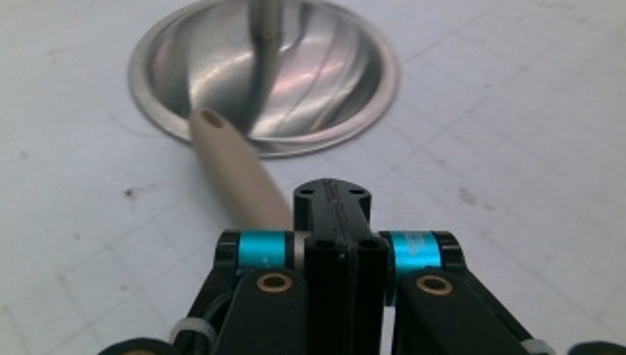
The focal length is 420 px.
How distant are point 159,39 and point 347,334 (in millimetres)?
225

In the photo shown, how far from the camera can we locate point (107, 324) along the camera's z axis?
14.0cm

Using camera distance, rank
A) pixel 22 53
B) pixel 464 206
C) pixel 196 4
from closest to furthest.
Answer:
1. pixel 464 206
2. pixel 22 53
3. pixel 196 4

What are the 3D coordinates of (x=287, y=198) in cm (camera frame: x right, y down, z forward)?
(-1.1, 0.9, 18.1)

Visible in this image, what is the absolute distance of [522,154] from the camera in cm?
20.9

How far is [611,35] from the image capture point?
28.4 centimetres

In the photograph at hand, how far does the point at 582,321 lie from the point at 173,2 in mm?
279

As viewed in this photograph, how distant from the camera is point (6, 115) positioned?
0.20 metres

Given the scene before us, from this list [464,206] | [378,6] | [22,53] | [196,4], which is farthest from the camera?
[378,6]

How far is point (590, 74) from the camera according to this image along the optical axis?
0.834 ft

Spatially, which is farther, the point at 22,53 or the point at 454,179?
the point at 22,53

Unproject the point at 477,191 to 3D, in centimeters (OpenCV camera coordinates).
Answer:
(7.3, 0.6, 19.2)

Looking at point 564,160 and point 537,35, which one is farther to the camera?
point 537,35

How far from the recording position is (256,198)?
158mm

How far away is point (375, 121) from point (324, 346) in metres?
0.16

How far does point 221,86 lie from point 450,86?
0.12 meters

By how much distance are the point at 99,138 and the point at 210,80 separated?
0.205ft

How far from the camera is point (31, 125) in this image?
198 millimetres

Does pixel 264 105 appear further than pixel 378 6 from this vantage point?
No

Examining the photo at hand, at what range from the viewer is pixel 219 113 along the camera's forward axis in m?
0.21

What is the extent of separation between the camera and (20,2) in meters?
0.26

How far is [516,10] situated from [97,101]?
27.2 centimetres

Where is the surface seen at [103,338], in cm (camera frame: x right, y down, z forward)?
(-7.2, 5.5, 13.7)
